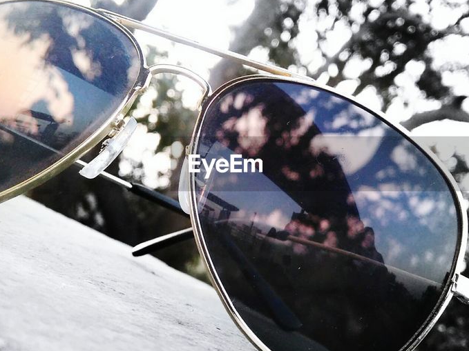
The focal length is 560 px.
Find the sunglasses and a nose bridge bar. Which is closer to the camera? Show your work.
Sunglasses: at (244, 192), depth ≈ 10.5 cm
Nose bridge bar: at (199, 46), depth ≈ 12.9 cm
Comparison: 10.5 < 12.9
Answer: sunglasses
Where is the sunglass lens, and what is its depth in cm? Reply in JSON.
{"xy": [322, 225], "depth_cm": 10.1}
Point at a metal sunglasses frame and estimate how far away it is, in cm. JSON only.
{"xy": [207, 103], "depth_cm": 11.6}
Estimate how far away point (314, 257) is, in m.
0.100
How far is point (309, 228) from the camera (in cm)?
10.1
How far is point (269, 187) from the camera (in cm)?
10.4
